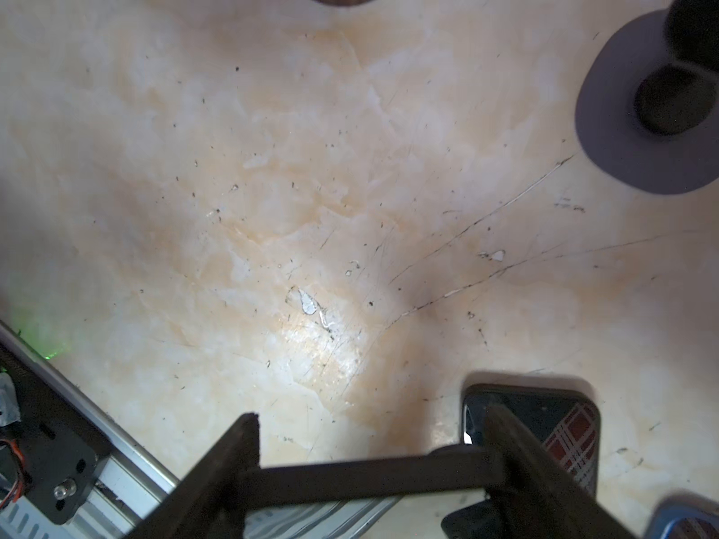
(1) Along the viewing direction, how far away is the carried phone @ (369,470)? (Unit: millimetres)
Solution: 65 mm
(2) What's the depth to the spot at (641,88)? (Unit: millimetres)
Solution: 148 mm
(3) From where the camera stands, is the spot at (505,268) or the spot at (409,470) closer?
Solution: The spot at (409,470)
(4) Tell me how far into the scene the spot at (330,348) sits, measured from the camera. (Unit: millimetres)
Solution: 195 mm
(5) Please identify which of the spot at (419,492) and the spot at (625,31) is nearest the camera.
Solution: The spot at (419,492)
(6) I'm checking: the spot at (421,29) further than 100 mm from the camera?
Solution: Yes
